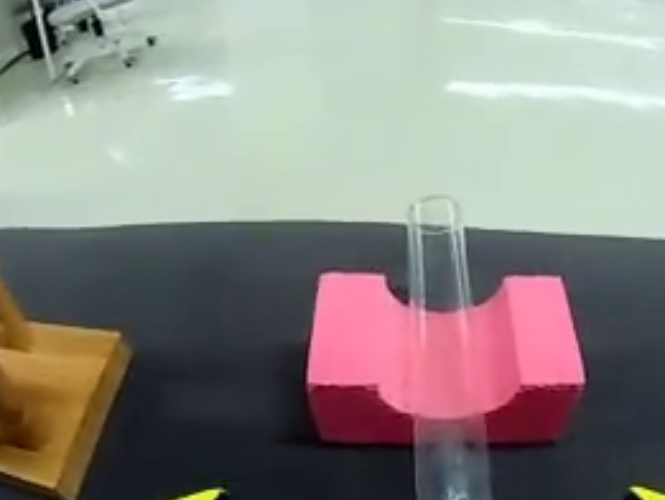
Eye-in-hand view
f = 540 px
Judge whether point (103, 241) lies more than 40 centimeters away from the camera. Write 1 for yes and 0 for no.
0
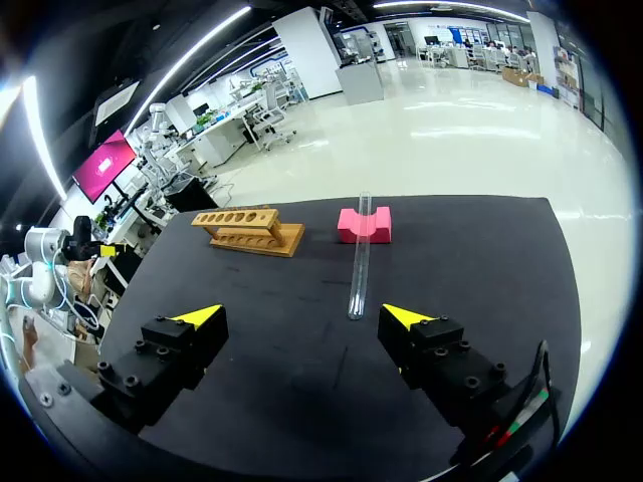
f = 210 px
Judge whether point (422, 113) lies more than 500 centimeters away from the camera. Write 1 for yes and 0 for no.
0
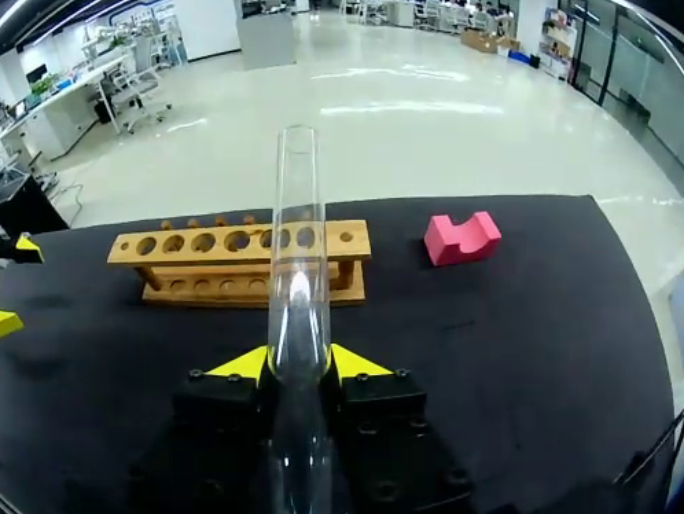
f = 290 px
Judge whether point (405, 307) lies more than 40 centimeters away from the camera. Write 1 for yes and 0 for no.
0
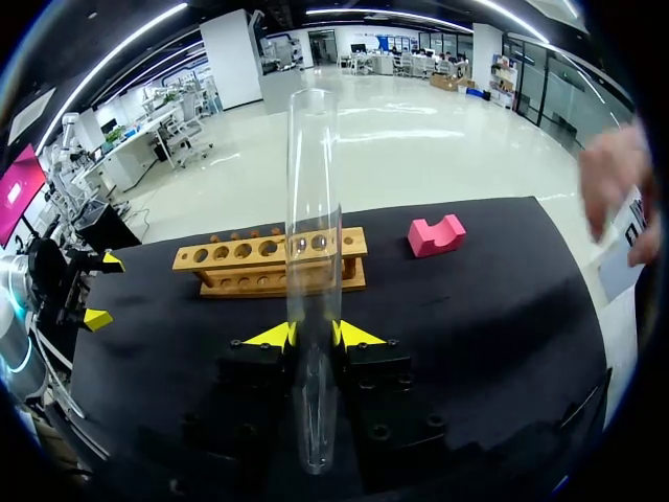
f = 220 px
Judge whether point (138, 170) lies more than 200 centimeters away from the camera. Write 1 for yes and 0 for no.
1
